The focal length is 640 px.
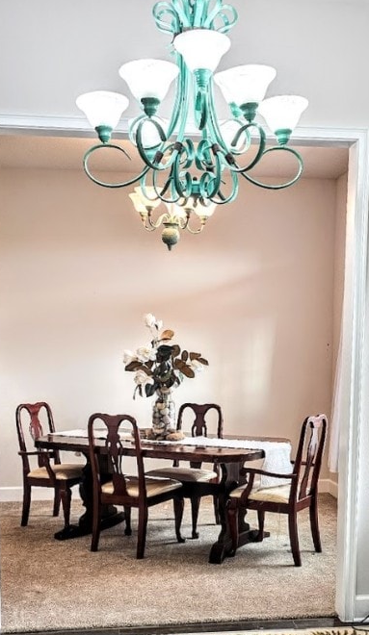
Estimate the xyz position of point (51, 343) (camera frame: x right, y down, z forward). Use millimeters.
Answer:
(-1184, 236, 5683)

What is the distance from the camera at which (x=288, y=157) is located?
16.7 feet

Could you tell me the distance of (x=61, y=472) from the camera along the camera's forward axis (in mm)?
4682

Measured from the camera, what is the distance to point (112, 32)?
298cm

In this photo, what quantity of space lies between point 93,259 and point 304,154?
80.3 inches

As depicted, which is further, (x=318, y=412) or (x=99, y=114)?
(x=318, y=412)

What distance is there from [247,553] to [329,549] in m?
0.56

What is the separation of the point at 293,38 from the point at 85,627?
3.05 metres

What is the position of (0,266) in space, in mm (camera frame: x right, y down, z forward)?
(-1618, -445, 5610)

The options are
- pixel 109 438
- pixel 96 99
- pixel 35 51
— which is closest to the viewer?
pixel 96 99

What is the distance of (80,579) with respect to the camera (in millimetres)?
3777

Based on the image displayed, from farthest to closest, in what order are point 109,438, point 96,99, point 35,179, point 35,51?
point 35,179
point 109,438
point 35,51
point 96,99

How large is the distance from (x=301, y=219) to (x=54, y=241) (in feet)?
7.38

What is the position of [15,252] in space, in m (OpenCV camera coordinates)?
(-1.49, -0.57, 5.63)

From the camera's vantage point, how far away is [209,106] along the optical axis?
2.09 meters

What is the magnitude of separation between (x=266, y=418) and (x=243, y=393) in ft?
1.01

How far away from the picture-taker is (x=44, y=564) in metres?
4.04

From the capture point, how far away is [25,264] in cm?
565

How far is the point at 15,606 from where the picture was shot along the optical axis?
3382 millimetres

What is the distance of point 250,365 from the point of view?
19.2 feet

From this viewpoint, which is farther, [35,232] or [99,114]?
[35,232]

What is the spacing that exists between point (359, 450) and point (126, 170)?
3.43 metres

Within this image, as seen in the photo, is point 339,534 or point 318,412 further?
point 318,412
